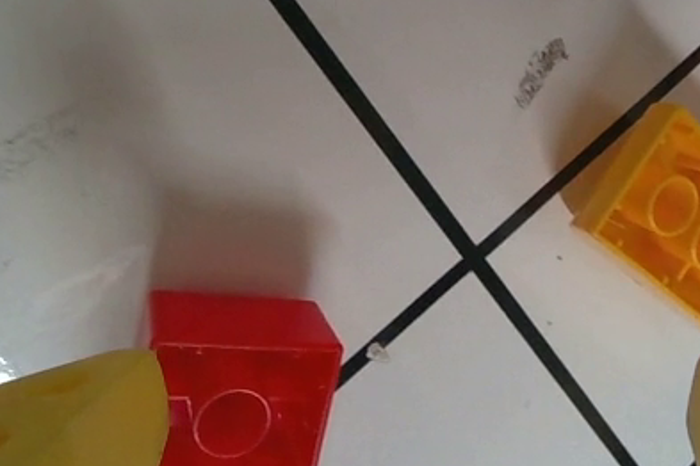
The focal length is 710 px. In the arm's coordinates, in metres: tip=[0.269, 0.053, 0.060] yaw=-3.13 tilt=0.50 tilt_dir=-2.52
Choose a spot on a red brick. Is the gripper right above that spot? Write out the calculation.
Red brick: at (244, 420)
Where the gripper would land: (319, 258)
Gap right in the image ≈ -0.019 m
Gap up in the image ≈ -0.019 m
Image right, in the arm's axes = (cos(yaw), sin(yaw)) = (cos(-3.13), sin(-3.13)) = (-1.000, -0.012)
Image up, in the arm's axes = (-sin(yaw), cos(yaw)) = (0.012, -1.000)
Move = gap right · image right + gap up · image up = -0.019 · (-1.000, -0.012) + (-0.019) · (0.012, -1.000) = (0.019, 0.019) m
Goal = tip + move = (0.269, 0.053) + (0.019, 0.019) = (0.288, 0.072) m
Length of the move = √(0.019² + 0.019²) = 0.027 m
Lined up (within 0.02 m)? 0.027 ≥ 0.02, so no
